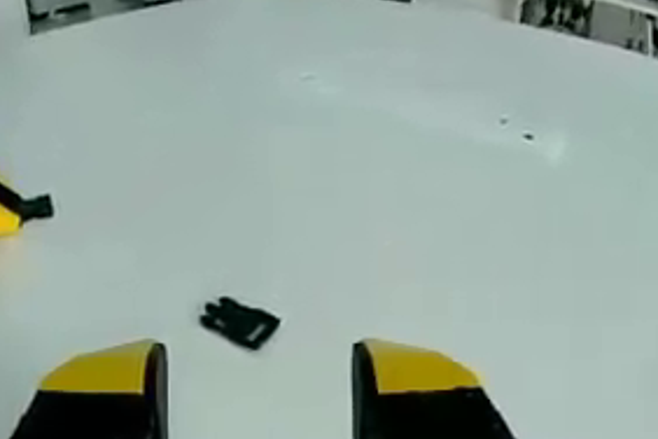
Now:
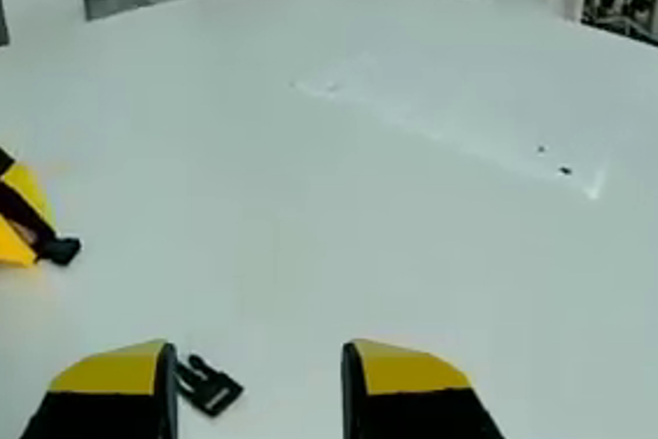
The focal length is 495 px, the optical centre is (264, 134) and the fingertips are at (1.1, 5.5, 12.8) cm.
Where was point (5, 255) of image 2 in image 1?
out of view
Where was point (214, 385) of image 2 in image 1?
[250, 321]
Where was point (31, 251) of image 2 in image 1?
[15, 215]
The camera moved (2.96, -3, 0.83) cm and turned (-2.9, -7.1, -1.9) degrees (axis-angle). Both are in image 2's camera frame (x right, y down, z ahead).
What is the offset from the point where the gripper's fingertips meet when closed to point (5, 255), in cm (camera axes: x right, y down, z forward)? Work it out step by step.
Same point in image 1: out of view, so can't triangulate
Estimated depth ≈ 24.5 cm
Right of the camera ≈ -14.5 cm
Down from the camera ≈ 6.8 cm
Offset = (right, down, depth) - fingertips = (-14.5, 6.8, 24.5) - (1.1, 5.5, 12.8) = (-15.6, 1.3, 11.7) cm
Would the fingertips close on that exact spot? no
